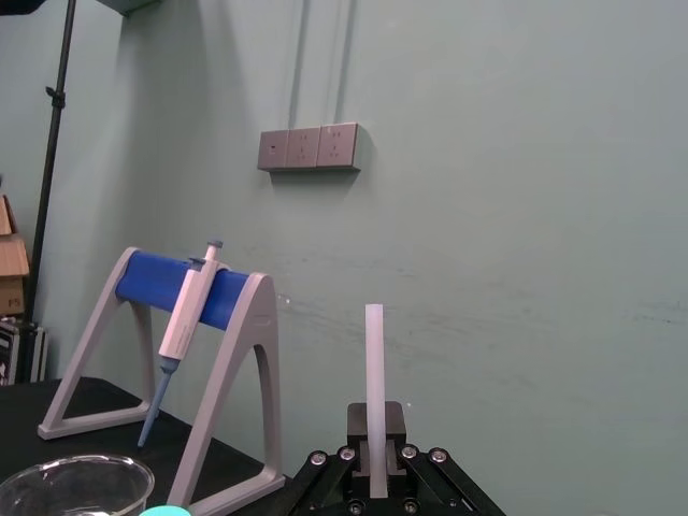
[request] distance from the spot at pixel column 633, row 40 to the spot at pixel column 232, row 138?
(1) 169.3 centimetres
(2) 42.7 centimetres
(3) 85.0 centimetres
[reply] (3) 85.0 centimetres
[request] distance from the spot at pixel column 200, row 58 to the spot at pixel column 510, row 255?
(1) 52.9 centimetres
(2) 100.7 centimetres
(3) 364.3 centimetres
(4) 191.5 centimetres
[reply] (2) 100.7 centimetres
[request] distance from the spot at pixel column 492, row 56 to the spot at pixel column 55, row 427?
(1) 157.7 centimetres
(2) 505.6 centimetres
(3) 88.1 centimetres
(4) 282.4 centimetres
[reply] (3) 88.1 centimetres
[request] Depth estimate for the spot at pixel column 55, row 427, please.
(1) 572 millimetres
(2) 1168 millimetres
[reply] (1) 572 millimetres
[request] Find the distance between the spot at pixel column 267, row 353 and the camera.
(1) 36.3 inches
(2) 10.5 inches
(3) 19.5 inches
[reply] (3) 19.5 inches
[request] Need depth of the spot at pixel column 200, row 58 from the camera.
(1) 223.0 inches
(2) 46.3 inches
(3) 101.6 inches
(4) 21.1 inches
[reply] (2) 46.3 inches
